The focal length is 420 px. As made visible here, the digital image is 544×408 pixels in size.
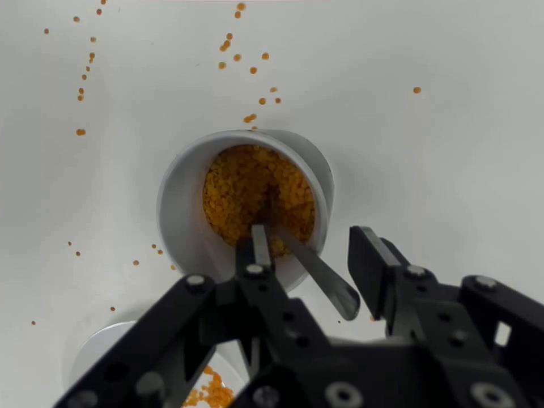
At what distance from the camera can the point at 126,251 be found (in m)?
0.325

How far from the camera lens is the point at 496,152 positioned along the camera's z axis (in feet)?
0.861

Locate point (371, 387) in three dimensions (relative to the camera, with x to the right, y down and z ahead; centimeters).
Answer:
(1.9, 3.5, 8.0)

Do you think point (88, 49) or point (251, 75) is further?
point (88, 49)

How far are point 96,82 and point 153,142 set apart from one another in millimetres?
64

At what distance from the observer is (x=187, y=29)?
281 mm

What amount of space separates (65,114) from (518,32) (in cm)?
30.9

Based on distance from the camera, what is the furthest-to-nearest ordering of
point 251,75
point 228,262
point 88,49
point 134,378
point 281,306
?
1. point 88,49
2. point 251,75
3. point 228,262
4. point 281,306
5. point 134,378

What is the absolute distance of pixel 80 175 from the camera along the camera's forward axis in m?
0.319

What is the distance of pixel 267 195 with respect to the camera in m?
0.232

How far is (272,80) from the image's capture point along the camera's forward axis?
27.7cm

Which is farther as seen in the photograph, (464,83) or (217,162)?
(464,83)

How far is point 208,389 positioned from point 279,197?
192mm

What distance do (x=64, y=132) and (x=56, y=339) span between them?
186mm

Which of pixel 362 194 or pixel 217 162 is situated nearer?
pixel 217 162

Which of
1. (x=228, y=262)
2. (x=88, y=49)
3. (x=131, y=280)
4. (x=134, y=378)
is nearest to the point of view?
(x=134, y=378)

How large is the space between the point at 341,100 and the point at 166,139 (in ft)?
0.414

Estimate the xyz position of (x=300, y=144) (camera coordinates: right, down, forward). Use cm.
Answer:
(1.7, -3.7, 25.4)

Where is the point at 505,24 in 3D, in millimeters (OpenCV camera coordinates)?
(133, -103, 249)

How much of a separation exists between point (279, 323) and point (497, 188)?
222 millimetres

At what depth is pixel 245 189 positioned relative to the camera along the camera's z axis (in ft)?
0.768

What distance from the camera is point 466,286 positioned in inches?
5.23

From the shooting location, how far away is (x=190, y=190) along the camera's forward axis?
0.224 m
